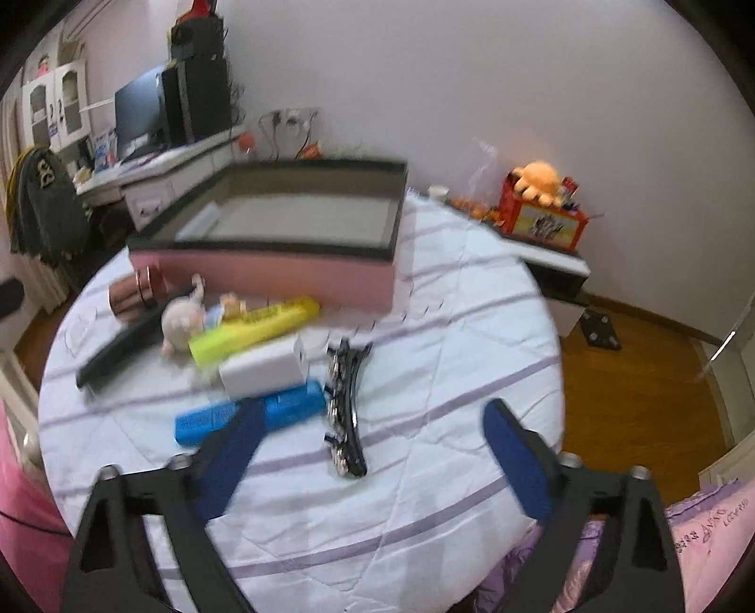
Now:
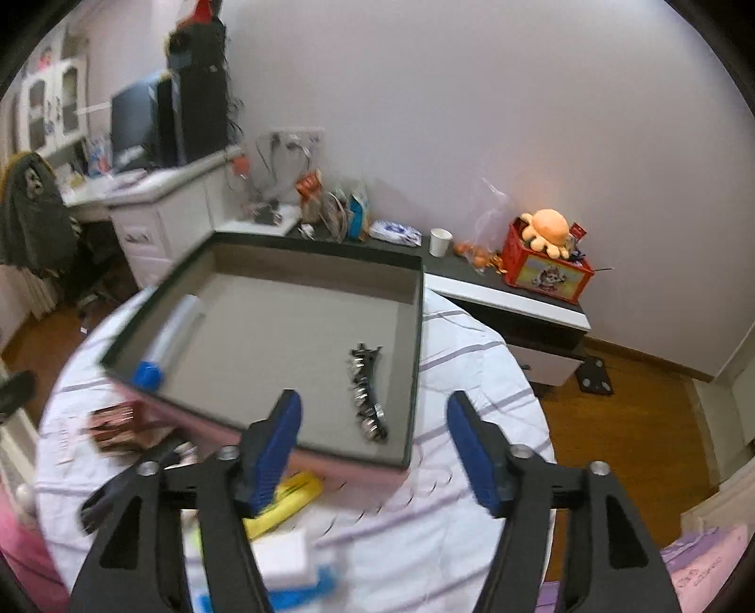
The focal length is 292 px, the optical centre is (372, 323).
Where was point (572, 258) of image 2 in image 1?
[565, 207]
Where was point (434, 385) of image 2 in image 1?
[421, 247]
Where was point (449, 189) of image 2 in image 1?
[443, 151]
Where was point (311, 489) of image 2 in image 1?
[306, 307]
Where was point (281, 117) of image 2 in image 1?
[282, 99]
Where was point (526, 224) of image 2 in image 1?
[518, 178]
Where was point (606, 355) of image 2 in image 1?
[612, 313]
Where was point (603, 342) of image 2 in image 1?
[609, 300]
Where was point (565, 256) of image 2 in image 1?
[558, 204]
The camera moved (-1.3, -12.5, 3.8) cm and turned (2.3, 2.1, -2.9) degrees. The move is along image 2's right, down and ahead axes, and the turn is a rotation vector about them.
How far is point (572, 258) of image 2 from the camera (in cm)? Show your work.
Same point in image 1: (565, 207)
Lens distortion: too large to triangulate
Depth by eye ≈ 86.0 cm
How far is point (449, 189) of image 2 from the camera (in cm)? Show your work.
Same point in image 1: (443, 151)
Lens distortion: too large to triangulate
Depth by eye ≈ 97.6 cm
